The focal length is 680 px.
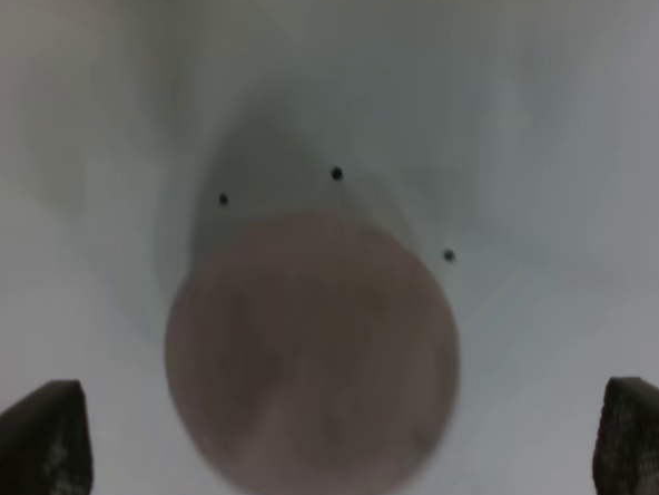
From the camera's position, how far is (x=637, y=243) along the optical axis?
200 millimetres

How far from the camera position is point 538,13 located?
192 millimetres

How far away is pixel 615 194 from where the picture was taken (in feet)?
0.652

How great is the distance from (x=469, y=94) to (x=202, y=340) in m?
0.103

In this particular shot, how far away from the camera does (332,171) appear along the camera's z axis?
0.199 m

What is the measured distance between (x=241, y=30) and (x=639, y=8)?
0.365ft

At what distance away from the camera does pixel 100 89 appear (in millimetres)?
197

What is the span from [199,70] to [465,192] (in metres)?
0.084

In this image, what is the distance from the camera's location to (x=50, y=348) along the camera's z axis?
20.8 cm

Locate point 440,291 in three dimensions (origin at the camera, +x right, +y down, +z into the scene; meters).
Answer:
(0.031, 0.012, 0.189)

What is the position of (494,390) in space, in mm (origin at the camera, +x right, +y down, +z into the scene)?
(50, 44, 207)

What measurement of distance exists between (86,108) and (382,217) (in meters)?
0.092

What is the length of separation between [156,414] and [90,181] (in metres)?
0.074

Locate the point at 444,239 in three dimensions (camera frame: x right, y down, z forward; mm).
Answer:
(34, -2, 201)

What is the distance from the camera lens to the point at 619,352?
205mm

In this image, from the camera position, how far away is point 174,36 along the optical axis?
194 mm

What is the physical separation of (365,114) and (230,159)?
0.041 metres

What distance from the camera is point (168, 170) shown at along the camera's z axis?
0.199 m
